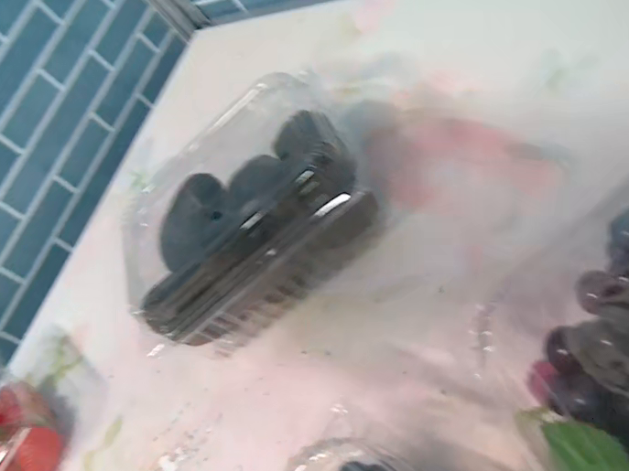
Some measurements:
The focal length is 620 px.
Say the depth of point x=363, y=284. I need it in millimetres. The depth of point x=363, y=284 is 453mm.
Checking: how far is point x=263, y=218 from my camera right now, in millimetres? The distance between the lens and point x=263, y=218 is 425mm.
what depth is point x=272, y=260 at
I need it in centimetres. Point x=272, y=260 lies at roughly 43.6cm from the camera.
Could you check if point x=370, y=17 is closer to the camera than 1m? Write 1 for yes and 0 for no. 1
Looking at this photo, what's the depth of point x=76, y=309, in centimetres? Point x=76, y=309 sits 67.1cm from the camera.
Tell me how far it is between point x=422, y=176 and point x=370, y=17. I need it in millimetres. The distance from point x=422, y=176 to point x=370, y=17 is 217mm.
